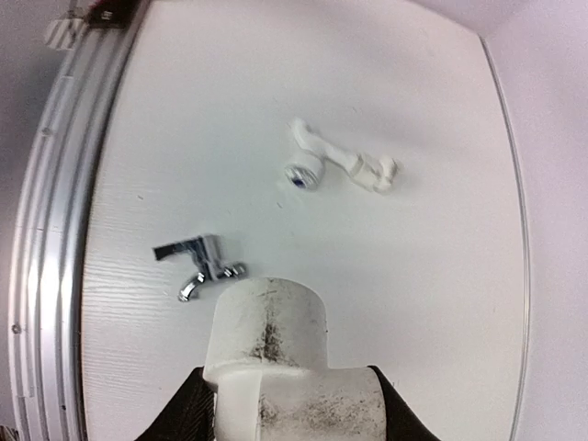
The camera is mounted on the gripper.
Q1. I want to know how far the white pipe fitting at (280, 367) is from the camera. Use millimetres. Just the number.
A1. 69

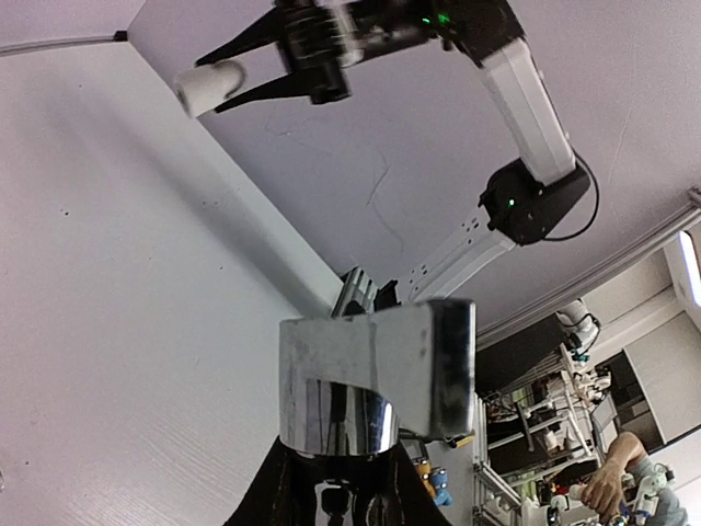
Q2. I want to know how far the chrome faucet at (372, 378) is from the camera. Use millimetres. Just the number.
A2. 64

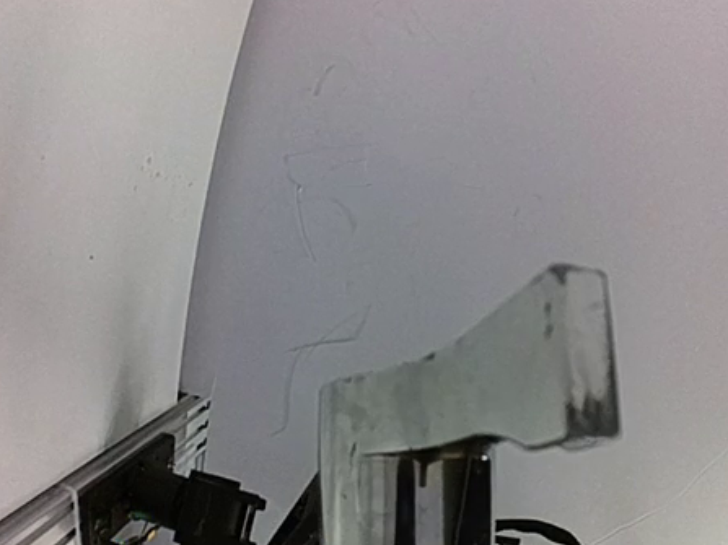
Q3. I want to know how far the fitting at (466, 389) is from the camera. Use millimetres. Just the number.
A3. 65

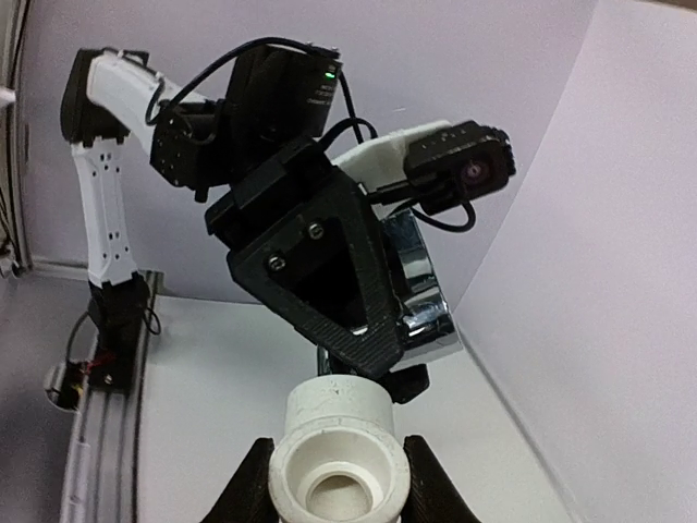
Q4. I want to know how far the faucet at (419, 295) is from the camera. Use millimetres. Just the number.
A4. 133

